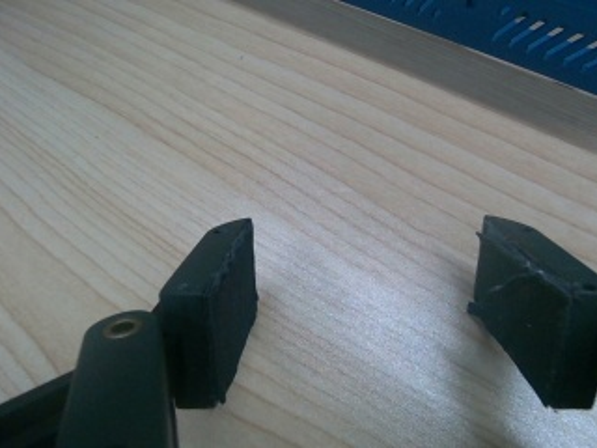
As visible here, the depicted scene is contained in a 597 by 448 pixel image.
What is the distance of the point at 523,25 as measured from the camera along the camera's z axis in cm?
13.3

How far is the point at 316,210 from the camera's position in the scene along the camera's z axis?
12.4 centimetres

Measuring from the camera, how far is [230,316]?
0.075 metres

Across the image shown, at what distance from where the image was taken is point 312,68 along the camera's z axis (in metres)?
0.157

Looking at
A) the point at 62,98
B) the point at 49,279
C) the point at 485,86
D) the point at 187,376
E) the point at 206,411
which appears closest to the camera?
the point at 187,376

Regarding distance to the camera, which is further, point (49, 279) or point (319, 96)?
point (319, 96)

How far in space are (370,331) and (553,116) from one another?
3.88 inches

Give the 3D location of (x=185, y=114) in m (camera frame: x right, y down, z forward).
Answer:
(-0.041, -0.040, 0.151)

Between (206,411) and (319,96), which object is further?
(319,96)

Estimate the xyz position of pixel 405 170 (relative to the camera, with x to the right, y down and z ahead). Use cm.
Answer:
(3.5, -1.7, 12.8)

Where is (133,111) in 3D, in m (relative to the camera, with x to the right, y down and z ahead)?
(-0.061, -0.042, 0.155)

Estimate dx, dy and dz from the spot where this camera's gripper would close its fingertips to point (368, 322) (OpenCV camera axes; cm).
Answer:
(0.0, 1.9, -0.7)

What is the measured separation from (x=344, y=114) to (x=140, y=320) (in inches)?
4.05

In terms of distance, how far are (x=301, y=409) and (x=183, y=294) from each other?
49 mm

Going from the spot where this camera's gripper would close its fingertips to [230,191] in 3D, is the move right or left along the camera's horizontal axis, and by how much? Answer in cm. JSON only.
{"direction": "left", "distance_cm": 3.9}

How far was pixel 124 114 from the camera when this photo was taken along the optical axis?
0.154 meters

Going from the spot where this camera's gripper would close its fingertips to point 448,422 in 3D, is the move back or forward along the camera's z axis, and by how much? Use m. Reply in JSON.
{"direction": "back", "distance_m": 0.021}

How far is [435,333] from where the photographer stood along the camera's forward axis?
0.101 m

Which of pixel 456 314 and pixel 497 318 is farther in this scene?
pixel 456 314

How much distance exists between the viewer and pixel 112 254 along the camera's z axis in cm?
12.4

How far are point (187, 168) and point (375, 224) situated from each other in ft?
0.214

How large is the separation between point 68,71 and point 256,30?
7.8cm

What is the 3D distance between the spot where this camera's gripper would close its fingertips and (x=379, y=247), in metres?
0.007

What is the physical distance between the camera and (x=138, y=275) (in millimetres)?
120

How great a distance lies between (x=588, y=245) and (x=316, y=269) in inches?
3.04

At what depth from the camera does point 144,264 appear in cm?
12.1

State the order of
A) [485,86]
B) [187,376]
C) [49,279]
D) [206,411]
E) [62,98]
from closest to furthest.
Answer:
[187,376], [206,411], [49,279], [485,86], [62,98]
